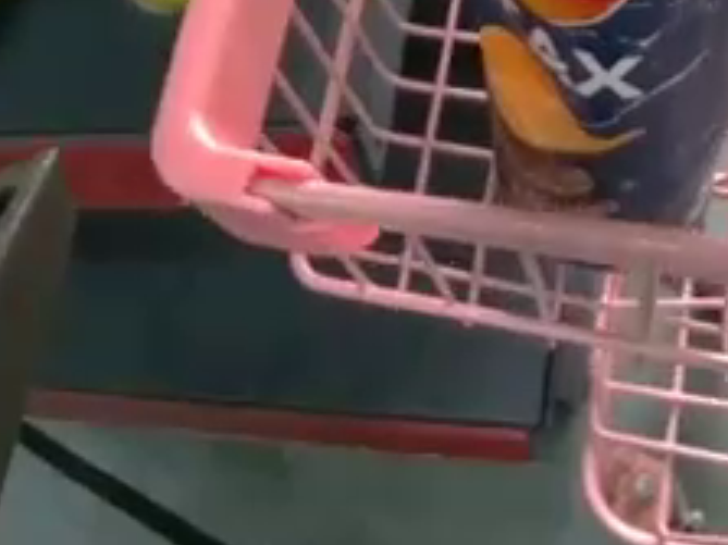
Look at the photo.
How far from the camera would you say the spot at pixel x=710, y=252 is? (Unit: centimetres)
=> 19.5 centimetres, roughly.
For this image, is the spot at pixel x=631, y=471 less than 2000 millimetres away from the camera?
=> Yes.
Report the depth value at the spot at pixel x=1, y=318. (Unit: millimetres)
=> Maybe 101 millimetres.
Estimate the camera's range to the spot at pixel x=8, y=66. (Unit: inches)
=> Its depth is about 22.6 inches.
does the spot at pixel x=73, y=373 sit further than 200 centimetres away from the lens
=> No.
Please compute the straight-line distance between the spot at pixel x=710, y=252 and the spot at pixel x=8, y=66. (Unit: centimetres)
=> I'd say 46.9 centimetres.
